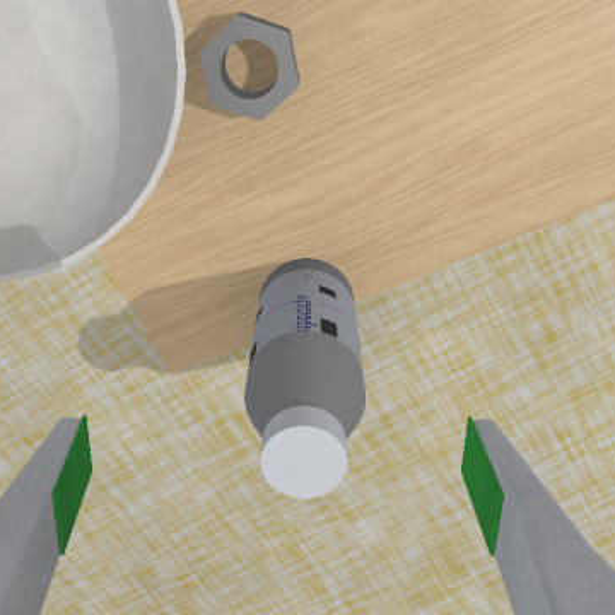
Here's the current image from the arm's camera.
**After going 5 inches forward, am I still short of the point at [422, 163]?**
Yes.

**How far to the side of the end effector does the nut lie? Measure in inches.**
0.8 left

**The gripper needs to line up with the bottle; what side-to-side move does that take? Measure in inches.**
0.4 right

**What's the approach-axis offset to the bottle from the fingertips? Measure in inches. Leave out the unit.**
4.9

